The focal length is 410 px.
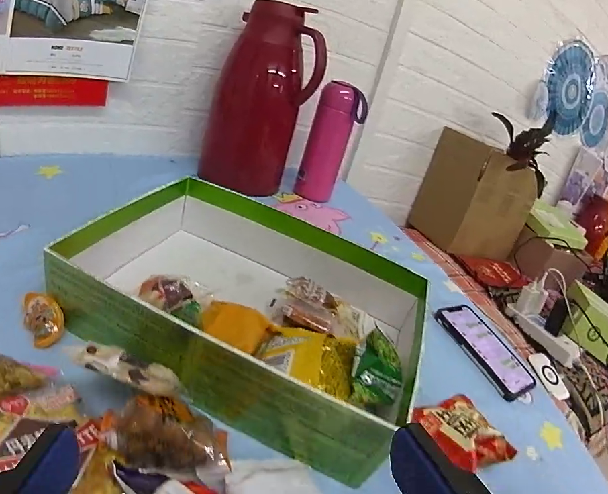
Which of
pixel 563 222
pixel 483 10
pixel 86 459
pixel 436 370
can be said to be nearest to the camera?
pixel 86 459

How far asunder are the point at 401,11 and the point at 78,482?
2.681ft

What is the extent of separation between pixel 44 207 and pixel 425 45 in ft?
2.39

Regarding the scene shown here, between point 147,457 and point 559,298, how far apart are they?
755mm

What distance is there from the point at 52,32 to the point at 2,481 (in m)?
0.61

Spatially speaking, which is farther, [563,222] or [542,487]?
[563,222]

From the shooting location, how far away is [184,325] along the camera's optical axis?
0.23m

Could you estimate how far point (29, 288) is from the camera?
30.4 cm

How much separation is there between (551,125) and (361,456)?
2.803 feet

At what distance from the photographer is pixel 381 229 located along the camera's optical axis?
2.104 feet

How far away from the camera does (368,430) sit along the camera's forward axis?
219 mm

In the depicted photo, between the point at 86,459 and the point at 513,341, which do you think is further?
the point at 513,341

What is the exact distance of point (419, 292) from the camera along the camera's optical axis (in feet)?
1.30

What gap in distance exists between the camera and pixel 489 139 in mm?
942

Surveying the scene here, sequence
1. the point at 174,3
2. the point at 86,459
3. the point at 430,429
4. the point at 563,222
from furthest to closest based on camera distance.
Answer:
the point at 563,222
the point at 174,3
the point at 430,429
the point at 86,459

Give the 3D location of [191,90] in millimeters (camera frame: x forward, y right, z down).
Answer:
(619, -171, -259)

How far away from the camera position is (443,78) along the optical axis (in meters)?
0.80

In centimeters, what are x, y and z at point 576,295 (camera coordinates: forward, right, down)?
(76.9, 61.0, 7.8)

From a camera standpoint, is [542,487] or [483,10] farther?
[483,10]

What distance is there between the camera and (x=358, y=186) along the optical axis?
2.833 ft

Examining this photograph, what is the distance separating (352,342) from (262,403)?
96 millimetres

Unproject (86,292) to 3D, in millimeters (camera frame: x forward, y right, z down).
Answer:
(253, -148, 28)

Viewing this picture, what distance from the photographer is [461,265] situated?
0.84m
